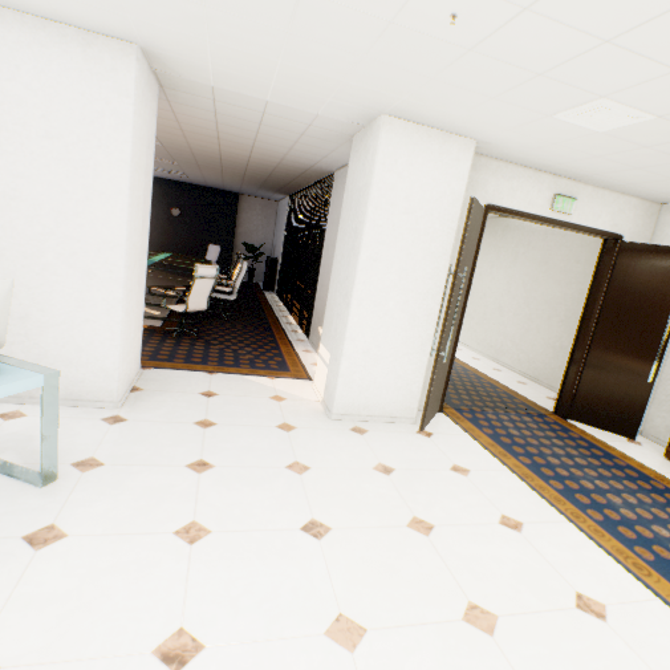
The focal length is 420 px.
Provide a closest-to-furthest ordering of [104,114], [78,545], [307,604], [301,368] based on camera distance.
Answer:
[307,604], [78,545], [104,114], [301,368]

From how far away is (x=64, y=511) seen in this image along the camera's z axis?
2.53 metres

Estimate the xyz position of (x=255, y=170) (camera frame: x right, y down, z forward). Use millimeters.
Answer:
(-1622, -3373, 8879)

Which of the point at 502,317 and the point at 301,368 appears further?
the point at 502,317

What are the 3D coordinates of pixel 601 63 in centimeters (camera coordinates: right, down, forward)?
(149, -151, 235)

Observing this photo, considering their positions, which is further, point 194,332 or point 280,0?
point 194,332

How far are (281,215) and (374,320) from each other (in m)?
10.7

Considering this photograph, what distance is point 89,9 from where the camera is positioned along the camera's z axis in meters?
2.92

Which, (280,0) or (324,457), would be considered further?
(324,457)

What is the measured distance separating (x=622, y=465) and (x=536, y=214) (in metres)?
2.97

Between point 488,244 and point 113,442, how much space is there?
8.58m

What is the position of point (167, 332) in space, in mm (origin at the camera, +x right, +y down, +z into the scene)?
(-2651, -31, 6864)

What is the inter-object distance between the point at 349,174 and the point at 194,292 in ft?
9.96

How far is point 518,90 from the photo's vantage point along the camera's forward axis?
2.90 m

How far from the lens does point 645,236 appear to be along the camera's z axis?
212 inches

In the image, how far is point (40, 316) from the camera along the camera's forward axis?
144 inches

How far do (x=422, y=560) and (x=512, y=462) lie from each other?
6.52 feet

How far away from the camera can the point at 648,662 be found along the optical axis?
81.5 inches

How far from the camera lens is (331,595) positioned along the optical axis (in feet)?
7.24

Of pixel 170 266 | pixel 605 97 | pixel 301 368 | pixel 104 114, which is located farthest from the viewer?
pixel 170 266

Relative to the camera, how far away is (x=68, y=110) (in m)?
3.37

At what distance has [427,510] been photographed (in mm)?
3108

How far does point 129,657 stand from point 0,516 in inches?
49.6
